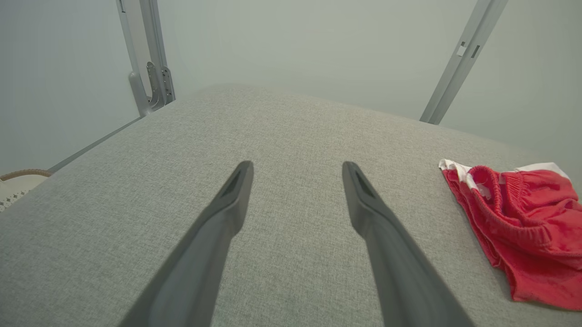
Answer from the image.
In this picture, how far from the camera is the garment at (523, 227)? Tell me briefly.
I'd say 173 millimetres.

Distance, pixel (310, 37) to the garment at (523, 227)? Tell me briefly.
624 millimetres

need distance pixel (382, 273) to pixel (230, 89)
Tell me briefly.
Around 406 millimetres.

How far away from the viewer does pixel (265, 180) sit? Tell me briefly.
Close to 233 millimetres.

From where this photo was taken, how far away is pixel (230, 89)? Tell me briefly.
Depth: 411 millimetres.

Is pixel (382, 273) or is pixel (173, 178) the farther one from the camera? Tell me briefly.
Pixel (173, 178) is more distant.

